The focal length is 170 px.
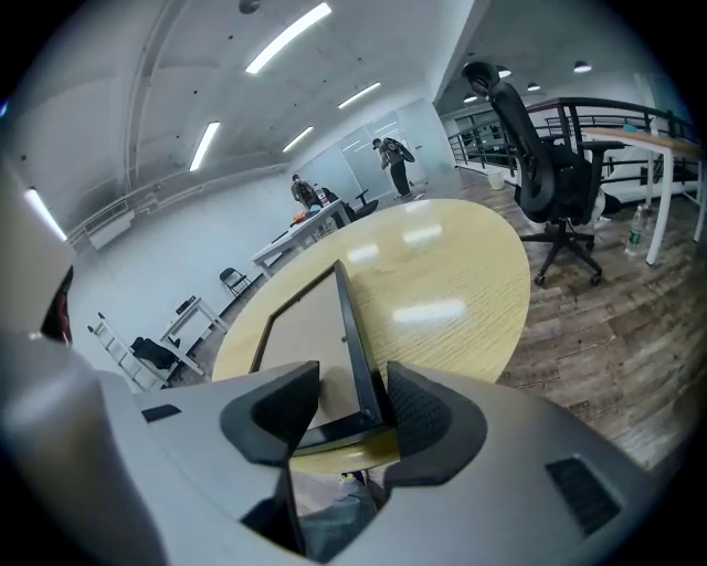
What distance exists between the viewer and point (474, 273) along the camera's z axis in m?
0.150

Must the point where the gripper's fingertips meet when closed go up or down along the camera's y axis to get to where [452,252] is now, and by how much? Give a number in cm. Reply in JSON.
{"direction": "up", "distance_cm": 8.8}

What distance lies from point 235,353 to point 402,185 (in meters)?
4.208

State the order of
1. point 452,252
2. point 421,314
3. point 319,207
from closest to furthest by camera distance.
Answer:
1. point 421,314
2. point 452,252
3. point 319,207

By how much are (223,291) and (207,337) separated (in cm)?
122.0

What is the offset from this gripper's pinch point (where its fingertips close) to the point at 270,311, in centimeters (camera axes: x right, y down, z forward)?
(-16.6, 1.4, 22.5)

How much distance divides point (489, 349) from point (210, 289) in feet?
15.228

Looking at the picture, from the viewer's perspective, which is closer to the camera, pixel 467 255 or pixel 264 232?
pixel 467 255

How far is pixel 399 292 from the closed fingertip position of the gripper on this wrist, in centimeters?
11.1

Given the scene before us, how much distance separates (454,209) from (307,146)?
6.633 m

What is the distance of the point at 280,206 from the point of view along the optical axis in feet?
17.016

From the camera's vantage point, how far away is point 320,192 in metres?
1.395

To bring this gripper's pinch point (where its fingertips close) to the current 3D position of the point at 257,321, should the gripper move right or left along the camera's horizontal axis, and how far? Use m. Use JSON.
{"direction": "left", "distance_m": 0.193}

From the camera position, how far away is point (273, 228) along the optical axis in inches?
193.18

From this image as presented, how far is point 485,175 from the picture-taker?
2.500m

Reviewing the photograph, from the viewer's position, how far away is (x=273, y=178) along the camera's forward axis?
5077 millimetres

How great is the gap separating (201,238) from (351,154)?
5011 mm

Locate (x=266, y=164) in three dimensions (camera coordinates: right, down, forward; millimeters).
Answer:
(-2698, -3684, 4379)

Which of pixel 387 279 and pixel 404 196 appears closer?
pixel 387 279

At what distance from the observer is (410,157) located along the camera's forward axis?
3060mm

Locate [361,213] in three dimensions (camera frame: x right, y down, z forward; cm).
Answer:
(13.7, -88.0, 214.8)

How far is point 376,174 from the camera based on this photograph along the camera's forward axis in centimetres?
491.7

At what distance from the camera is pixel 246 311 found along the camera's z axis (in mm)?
410

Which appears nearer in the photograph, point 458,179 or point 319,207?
point 319,207

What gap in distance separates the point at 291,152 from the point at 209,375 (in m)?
6.805

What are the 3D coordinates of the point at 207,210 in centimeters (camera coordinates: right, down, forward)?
(-368.8, -176.8, 331.0)

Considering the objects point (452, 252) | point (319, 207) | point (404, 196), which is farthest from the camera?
point (404, 196)
